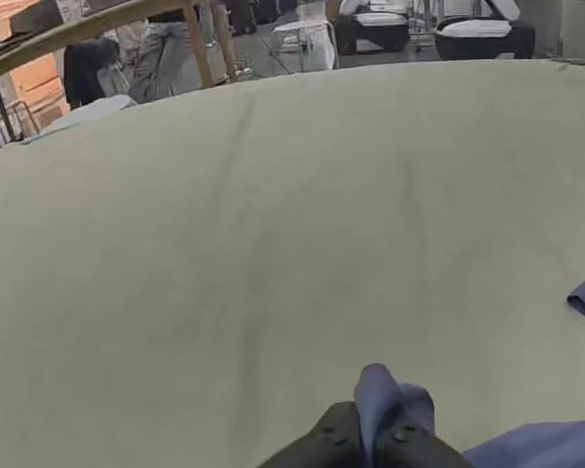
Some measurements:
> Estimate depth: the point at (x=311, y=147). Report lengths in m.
The z-distance from the camera to the point at (x=311, y=147) is 0.430 metres.
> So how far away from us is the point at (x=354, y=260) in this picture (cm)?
The camera sees the point at (x=354, y=260) at a depth of 26.0 centimetres.
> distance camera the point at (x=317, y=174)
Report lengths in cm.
The point at (x=317, y=174) is at a depth of 37.3 centimetres.
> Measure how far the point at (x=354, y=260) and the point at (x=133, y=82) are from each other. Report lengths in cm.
distance from the point at (x=354, y=260) to the point at (x=133, y=82) is roughly 224.3 centimetres
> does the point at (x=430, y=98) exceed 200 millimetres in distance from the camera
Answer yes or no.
yes
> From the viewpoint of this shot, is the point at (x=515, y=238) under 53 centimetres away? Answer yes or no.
yes
